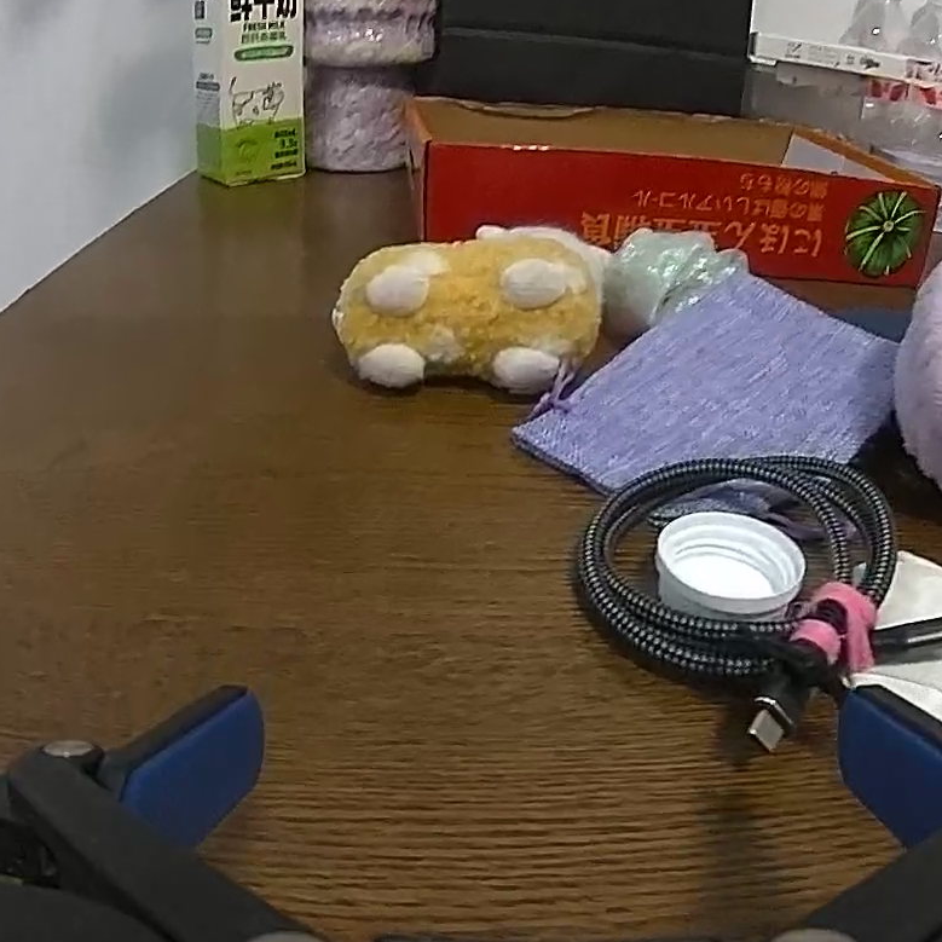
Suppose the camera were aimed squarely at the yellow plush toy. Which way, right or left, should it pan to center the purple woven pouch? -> Right
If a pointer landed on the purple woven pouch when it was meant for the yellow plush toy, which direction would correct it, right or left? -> Left
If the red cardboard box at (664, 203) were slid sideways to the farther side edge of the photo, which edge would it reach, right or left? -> Left
